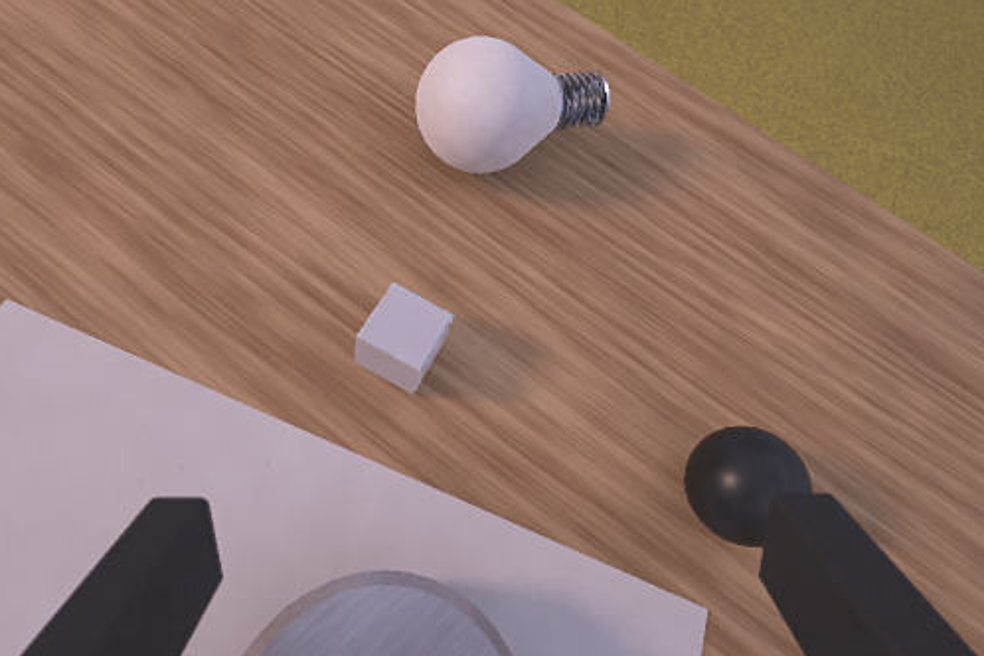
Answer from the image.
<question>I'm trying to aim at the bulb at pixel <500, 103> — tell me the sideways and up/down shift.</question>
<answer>right by 7 mm and up by 69 mm</answer>
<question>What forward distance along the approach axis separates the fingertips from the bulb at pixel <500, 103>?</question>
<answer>about 175 mm</answer>
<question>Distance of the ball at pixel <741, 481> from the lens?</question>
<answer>about 203 mm</answer>
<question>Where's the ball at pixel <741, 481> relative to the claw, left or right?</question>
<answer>right</answer>
